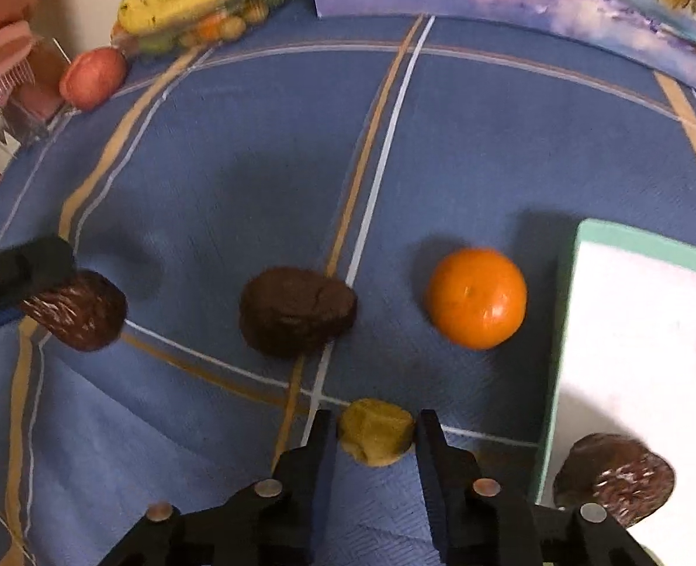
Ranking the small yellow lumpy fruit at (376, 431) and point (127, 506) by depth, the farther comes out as point (127, 506).
